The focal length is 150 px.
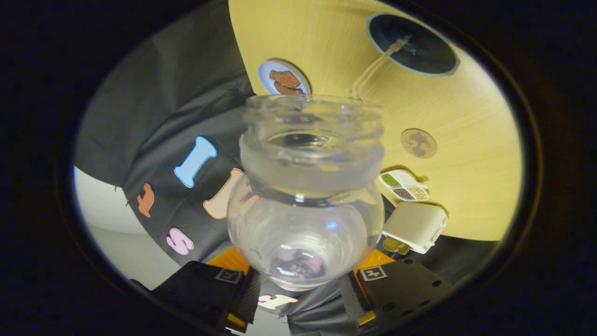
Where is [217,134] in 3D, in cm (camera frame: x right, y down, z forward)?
(-43.4, -23.3, 67.0)

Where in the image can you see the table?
[466,140]

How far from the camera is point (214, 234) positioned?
0.65 metres

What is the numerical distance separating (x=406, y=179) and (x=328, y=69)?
39.5 centimetres

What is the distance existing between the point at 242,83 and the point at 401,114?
0.79 meters

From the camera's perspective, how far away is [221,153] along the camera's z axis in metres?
0.67

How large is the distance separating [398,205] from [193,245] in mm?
1073

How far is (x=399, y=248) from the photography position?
0.38 meters

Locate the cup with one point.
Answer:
(306, 218)

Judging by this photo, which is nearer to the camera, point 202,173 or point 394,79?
point 394,79

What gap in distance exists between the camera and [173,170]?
66.4cm

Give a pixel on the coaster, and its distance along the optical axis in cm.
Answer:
[418, 143], 26.4 cm

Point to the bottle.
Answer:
(305, 196)

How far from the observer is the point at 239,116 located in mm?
669

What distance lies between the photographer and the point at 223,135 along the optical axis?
67.1cm

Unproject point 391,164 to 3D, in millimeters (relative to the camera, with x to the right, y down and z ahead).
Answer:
(269, -35, 405)

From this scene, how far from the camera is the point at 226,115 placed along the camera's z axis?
66.5cm

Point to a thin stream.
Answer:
(382,57)

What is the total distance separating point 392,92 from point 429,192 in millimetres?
349

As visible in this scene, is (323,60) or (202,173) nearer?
(323,60)

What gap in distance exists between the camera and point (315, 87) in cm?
33.6

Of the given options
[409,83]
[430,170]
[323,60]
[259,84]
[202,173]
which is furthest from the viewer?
[202,173]
